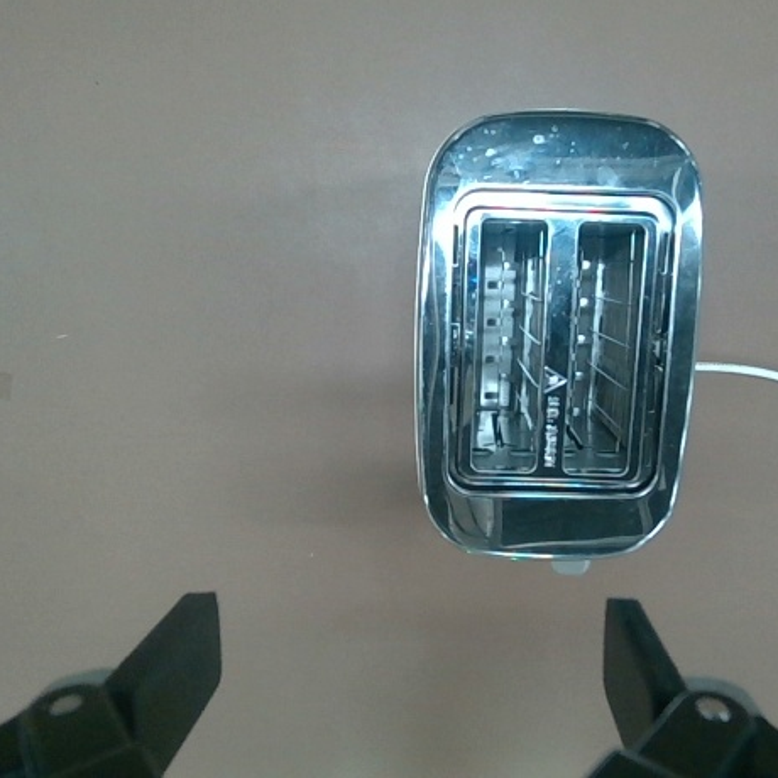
teleop here, will the toaster fit between the pads at 7cm open? (Y/N)
Answer:
N.
Distance of the toaster from the lens?
Answer:
The image puts the toaster at a depth of 36cm.
Please tell me how long the toaster is.
Answer:
The estimated length of the toaster is 25cm.
